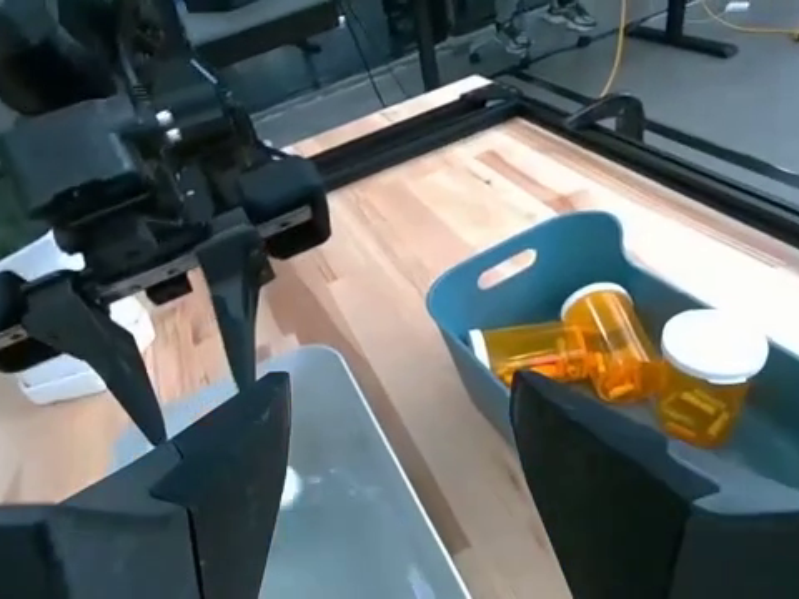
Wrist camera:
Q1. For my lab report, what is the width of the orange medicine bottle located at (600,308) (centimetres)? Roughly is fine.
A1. 3 cm.

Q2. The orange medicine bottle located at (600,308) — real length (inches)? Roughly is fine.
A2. 3 in.

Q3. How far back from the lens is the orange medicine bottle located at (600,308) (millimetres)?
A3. 341 mm.

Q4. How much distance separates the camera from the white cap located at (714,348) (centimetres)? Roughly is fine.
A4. 28 cm.

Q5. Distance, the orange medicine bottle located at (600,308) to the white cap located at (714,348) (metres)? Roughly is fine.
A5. 0.07 m.

